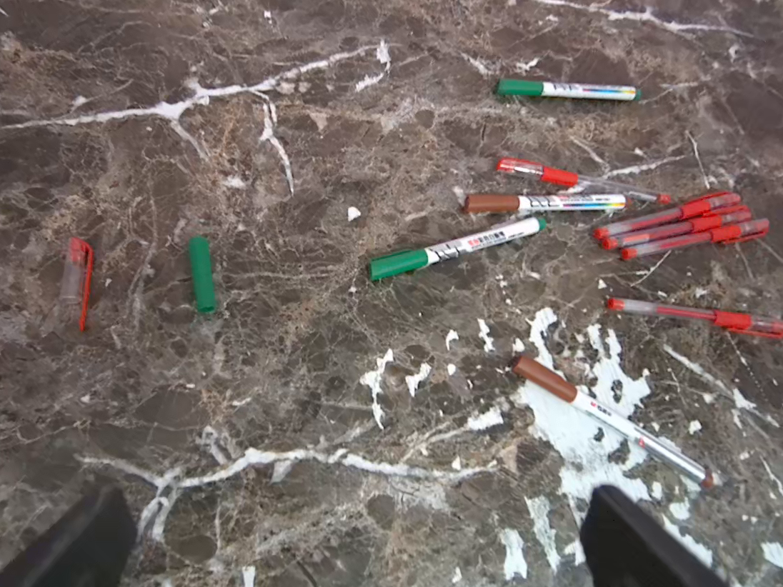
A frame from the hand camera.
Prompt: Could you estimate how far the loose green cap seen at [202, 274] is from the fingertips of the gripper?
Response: approx. 21.1 cm

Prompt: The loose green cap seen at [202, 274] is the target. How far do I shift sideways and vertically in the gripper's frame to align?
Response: left: 8.5 cm and down: 5.8 cm

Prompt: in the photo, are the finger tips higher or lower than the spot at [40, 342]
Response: lower

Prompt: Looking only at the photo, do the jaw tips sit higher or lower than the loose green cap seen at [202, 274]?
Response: lower

